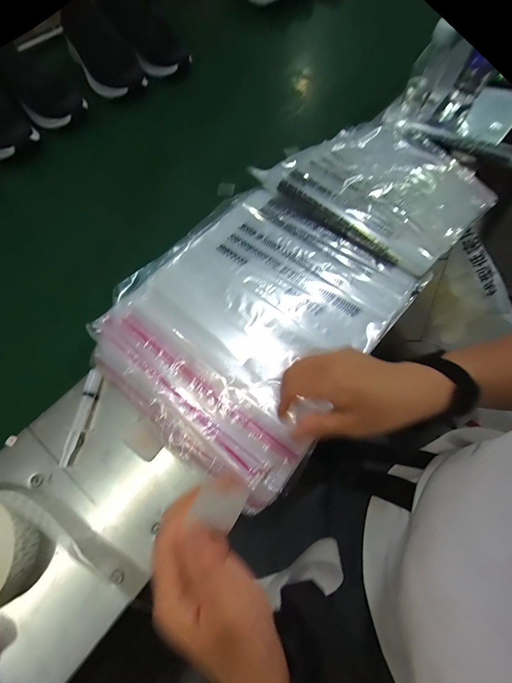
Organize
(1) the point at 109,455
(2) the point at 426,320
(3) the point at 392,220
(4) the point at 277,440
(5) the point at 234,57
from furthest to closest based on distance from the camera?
(5) the point at 234,57 > (2) the point at 426,320 > (3) the point at 392,220 > (1) the point at 109,455 > (4) the point at 277,440

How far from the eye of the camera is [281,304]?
390 millimetres

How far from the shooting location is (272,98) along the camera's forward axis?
1.262 m

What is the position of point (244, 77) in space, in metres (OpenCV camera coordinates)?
(-0.047, -1.106, 1.259)

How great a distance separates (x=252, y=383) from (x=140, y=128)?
0.668 meters

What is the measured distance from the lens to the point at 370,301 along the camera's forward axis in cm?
39.9

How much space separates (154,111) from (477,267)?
79.5 cm

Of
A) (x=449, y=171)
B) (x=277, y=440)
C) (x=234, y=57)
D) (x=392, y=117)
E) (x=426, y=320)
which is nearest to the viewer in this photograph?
(x=277, y=440)

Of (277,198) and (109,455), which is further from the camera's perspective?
(277,198)

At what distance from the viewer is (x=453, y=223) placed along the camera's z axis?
479 mm

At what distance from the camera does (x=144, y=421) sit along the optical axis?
38.6 cm

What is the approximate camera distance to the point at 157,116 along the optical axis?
2.235 ft

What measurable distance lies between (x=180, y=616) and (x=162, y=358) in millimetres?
251

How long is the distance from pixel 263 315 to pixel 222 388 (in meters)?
0.106

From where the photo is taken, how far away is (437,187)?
49.0 cm

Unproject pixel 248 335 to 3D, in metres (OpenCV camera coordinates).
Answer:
(-0.010, -0.007, 0.374)

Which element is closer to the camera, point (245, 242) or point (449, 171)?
point (245, 242)

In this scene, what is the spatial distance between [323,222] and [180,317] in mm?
255

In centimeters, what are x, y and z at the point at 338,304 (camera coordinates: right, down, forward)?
(10.9, -4.8, 39.4)

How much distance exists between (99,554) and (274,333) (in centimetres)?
32.9

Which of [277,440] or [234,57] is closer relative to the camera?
[277,440]

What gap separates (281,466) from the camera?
0.334 meters

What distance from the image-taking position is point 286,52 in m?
1.093
